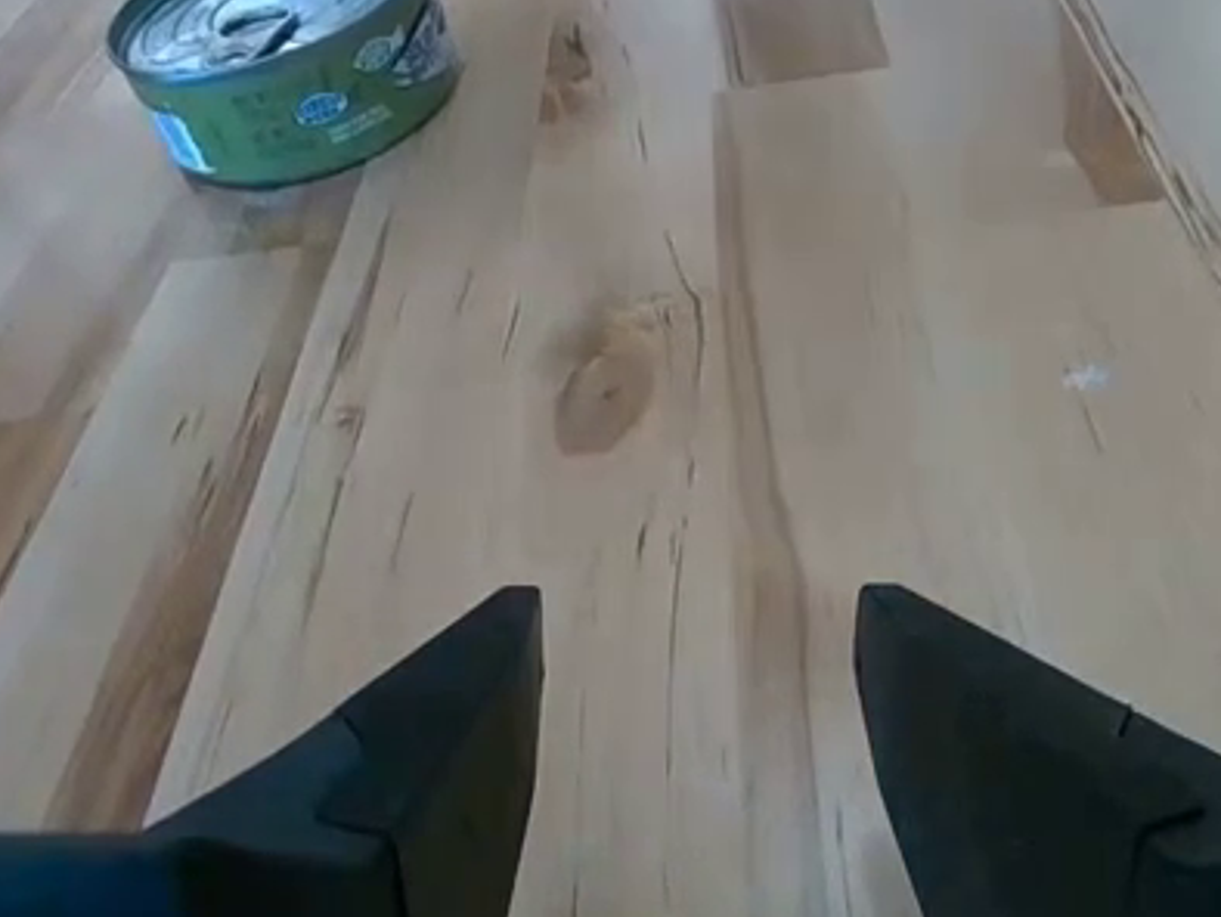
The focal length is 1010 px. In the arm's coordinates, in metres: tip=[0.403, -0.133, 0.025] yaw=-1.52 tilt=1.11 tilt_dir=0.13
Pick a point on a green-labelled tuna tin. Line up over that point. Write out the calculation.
Green-labelled tuna tin: pixel (280, 38)
Where the gripper would land: (739, 779)
Gap right in the picture ~ -0.094 m
Gap up in the picture ~ 0.181 m
Picture right, in the arm's axes = (cos(yaw), sin(yaw)) = (cos(-1.52), sin(-1.52)) = (0.051, -0.999)
Picture up, in the arm's axes = (-sin(yaw), cos(yaw)) = (0.999, 0.051)
Move = gap right * picture right + gap up * picture up = -0.094 * (0.051, -0.999) + 0.181 * (0.999, 0.051) = (0.176, 0.103) m
Target = tip + move = (0.403, -0.133) + (0.176, 0.103) = (0.579, -0.030) m
Length of the move = sqrt(0.176**2 + 0.103**2) = 0.204 m
Already lined up (within 0.02 m)? 0.204 >= 0.02, so no
